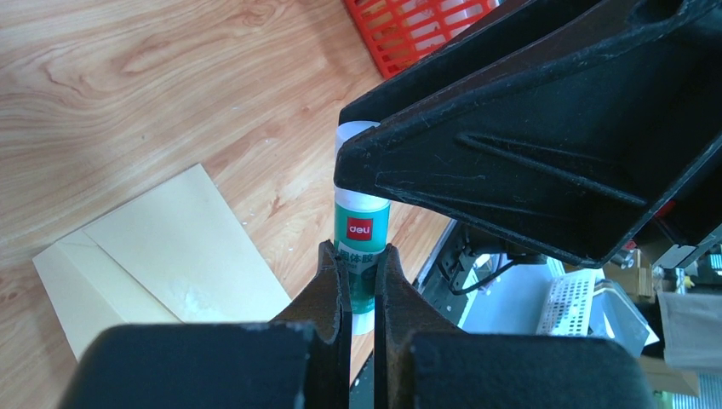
[request] Give me the depth of the spot at pixel [182, 250]. Report lengths in centimetres. Round it.
[reply] Roughly 29 cm from the viewpoint.
[request] Depth reading at the spot at pixel [505, 325]? Report lengths in centimetres. Round it.
[reply] Around 68 cm.
[request] So how far is the spot at pixel [398, 56] from the spot at pixel [158, 121]? Report lengths in centimetres. Round it.
[reply] They're about 29 cm apart.
[request] At what distance from the camera does the spot at pixel [545, 252] appear? Report lengths in centimetres. Round it.
[reply] About 11 cm from the camera.
[request] does the camera sit more than 51 cm from the spot at pixel [158, 121]
[reply] No.
[request] how about the spot at pixel [83, 76], is it farther than 40 cm from the camera
[reply] No.
